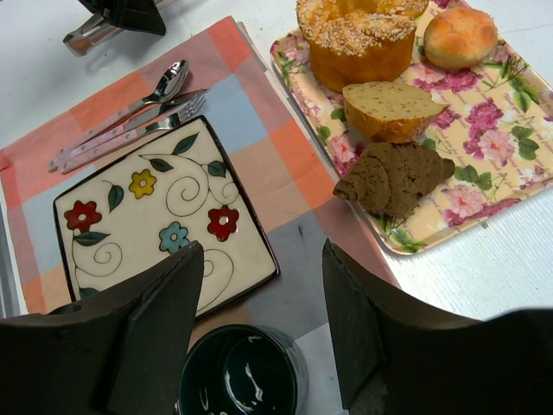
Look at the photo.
### Looking at the image, is the bread at 389,111 situated on the gripper's left or right?
Right

### is the dark green mug more right than the gripper fingers
No

### The bread at 389,111 — how far ahead of the fingertips along the approach axis?
16.5 cm

